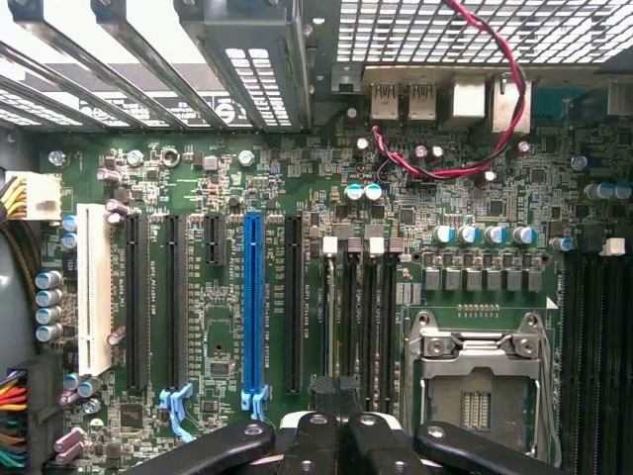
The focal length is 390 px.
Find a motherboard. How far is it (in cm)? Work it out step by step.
Pixel: (253, 266)
Endpoints: (57, 299), (563, 288)
Size in pixels = sqrt((563 - 57)**2 + (299 - 288)**2) = 506 px
Physical size ~ 27.2 cm
Distance from the camera = focal length * physical size / size in pixels = 390 * 27.2 / 506 = 21.0 cm
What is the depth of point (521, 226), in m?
0.204
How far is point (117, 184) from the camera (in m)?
0.207
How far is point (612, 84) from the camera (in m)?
0.177
